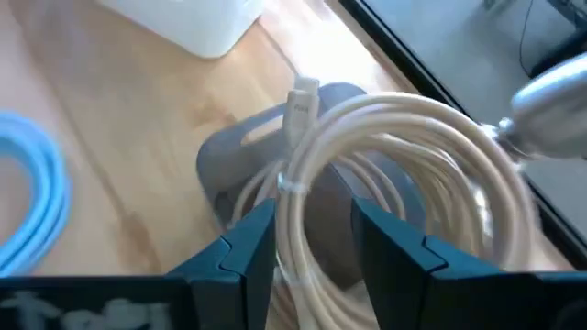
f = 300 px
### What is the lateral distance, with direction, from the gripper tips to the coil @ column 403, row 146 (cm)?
Estimate: 5.6 centimetres to the right.

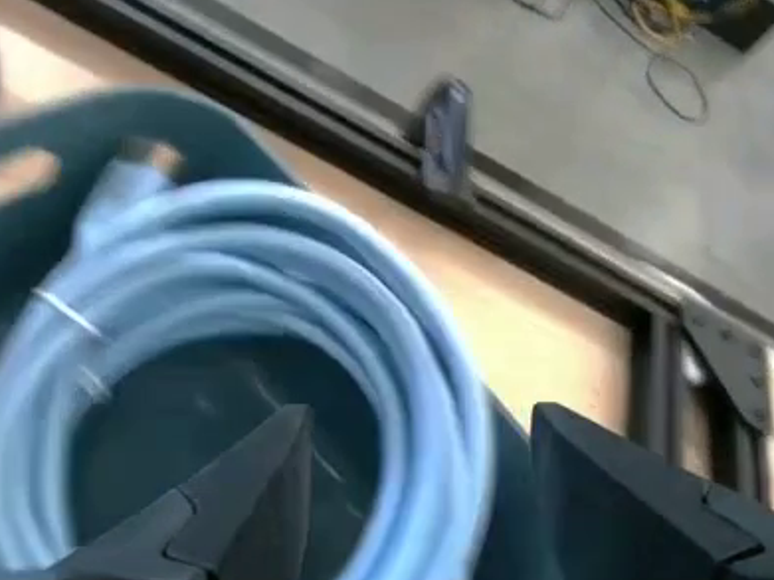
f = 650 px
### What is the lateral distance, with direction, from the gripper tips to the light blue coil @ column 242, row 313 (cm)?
Estimate: 5.1 centimetres to the left.

